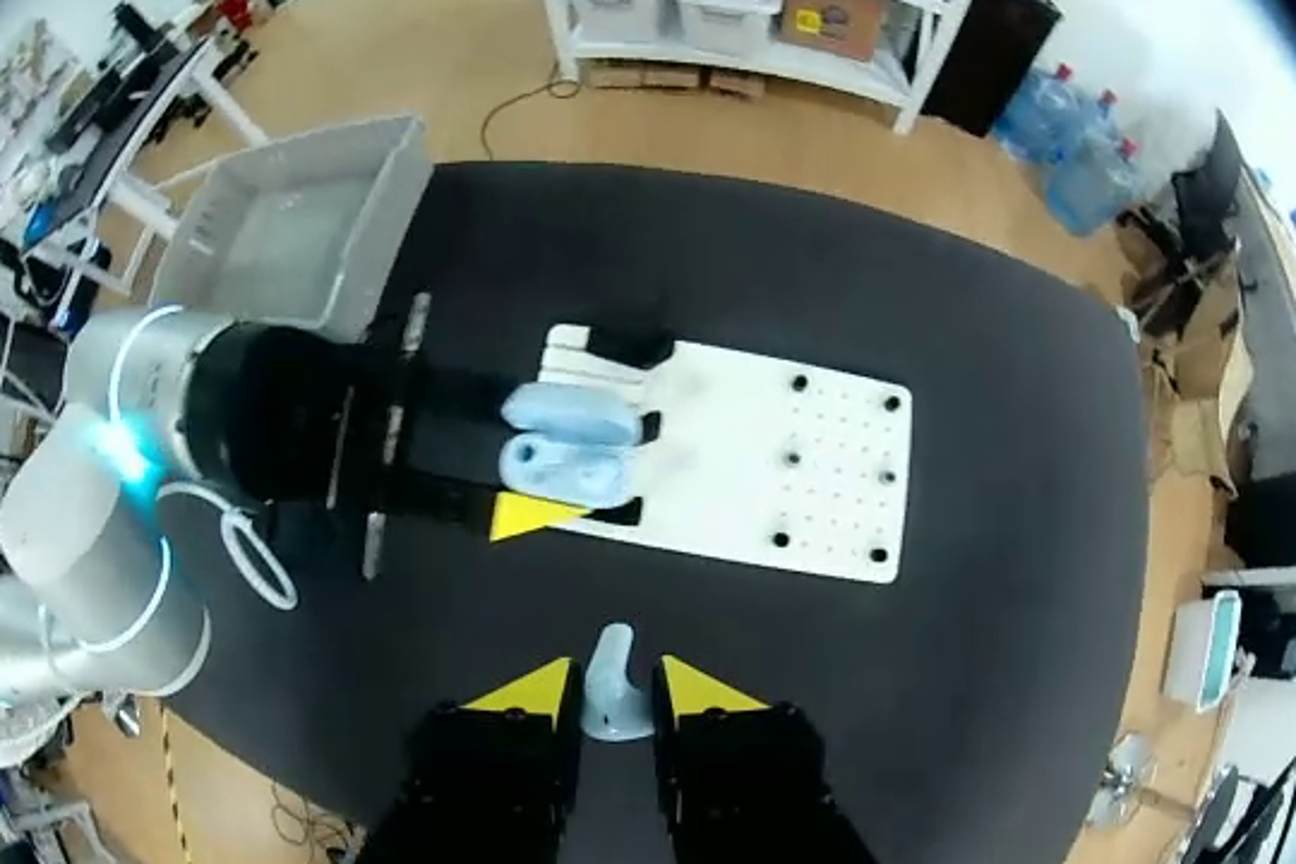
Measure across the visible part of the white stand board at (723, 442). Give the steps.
True size ~ 15.5 cm
Endpoints: (705, 554), (738, 353)
Apparent size = sqrt((738 - 705)**2 + (554 - 353)**2) = 204 px
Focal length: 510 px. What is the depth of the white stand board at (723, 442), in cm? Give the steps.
Distance from the camera = focal length * true size / apparent size = 510 * 15.5 / 204 = 38.8 cm
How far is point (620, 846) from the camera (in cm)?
33.6
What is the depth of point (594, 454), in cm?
18.0
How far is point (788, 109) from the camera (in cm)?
126.7
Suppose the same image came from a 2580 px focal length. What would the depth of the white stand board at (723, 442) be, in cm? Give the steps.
Distance from the camera = focal length * true size / apparent size = 2580 * 15.5 / 204 = 196.0 cm
